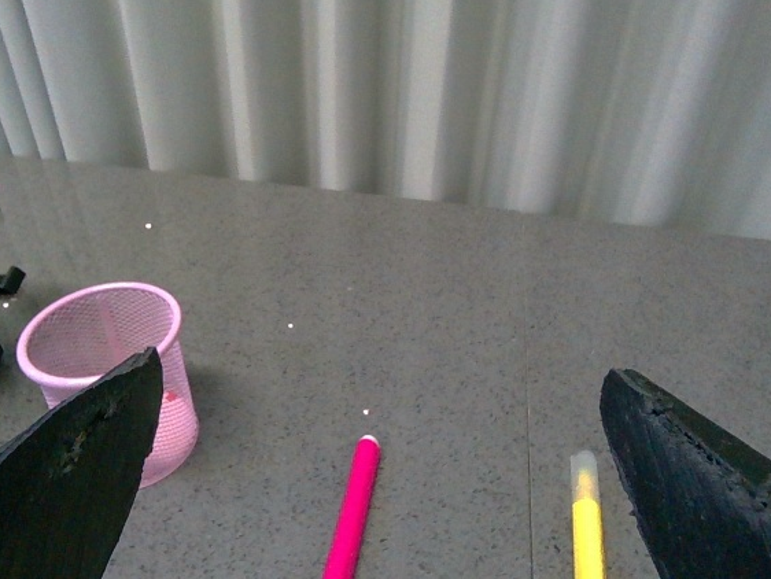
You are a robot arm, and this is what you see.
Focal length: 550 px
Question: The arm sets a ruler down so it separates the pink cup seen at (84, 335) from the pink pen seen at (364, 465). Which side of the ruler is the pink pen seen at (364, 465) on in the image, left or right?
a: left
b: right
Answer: b

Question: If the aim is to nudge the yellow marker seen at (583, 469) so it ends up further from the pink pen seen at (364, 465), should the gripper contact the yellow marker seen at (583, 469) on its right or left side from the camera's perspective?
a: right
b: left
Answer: b

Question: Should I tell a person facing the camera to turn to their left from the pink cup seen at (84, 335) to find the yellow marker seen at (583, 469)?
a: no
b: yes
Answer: b

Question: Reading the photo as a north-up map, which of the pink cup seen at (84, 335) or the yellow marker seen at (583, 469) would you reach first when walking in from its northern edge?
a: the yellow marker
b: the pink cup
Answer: b

